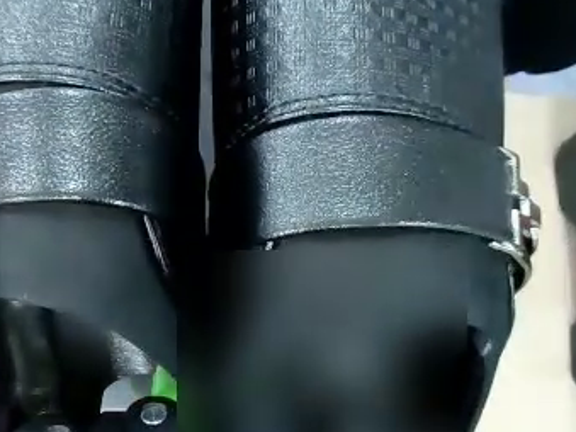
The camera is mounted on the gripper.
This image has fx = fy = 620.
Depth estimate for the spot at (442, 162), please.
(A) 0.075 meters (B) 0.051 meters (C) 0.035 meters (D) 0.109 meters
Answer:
D
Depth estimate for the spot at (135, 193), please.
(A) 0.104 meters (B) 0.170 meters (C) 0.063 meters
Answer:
A
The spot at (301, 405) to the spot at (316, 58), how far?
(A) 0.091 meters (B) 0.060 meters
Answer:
B
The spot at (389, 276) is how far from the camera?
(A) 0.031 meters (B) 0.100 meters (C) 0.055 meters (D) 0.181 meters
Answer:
B
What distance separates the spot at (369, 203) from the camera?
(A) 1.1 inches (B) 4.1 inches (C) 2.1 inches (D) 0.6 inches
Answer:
B
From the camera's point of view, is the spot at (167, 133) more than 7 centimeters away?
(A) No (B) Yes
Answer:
B
